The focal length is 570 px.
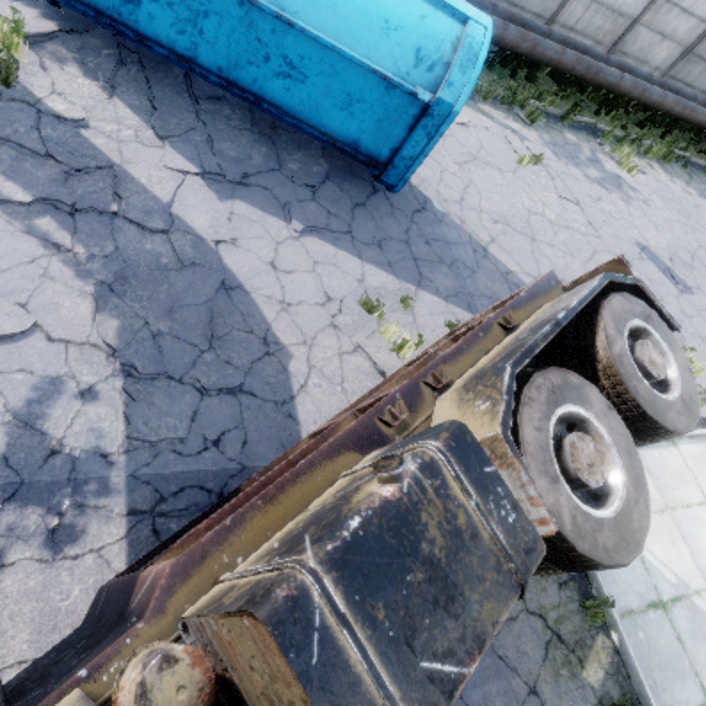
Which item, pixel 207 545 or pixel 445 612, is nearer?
pixel 445 612

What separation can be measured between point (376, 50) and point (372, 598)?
6.71 meters

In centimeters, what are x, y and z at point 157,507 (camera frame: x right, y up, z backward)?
(-170, -130, -511)

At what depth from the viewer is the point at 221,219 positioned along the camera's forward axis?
7120 mm

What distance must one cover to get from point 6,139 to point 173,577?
5.79 m

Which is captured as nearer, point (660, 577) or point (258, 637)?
point (258, 637)

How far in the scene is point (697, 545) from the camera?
8.11 metres

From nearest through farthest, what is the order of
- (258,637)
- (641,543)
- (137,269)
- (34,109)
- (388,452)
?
(258,637) → (388,452) → (641,543) → (137,269) → (34,109)

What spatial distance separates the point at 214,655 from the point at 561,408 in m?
2.51

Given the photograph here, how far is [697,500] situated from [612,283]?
5.15 meters

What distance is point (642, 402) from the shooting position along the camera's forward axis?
445 cm

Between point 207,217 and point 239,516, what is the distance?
16.1 ft

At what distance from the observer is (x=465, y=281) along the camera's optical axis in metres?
8.85

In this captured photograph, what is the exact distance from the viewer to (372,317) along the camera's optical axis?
7502 mm

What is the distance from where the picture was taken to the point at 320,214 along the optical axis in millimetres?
8115

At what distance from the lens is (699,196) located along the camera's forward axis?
1623 centimetres

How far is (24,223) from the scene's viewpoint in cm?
587

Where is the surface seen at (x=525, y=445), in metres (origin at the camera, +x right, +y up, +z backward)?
(1.03, -0.53, -3.50)

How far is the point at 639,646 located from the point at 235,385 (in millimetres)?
5324

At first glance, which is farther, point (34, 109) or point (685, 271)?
point (685, 271)

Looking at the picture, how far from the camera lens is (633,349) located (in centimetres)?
481

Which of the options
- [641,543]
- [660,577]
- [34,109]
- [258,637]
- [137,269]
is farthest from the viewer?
[660,577]

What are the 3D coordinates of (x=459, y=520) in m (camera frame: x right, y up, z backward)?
(0.48, -0.74, -2.69)
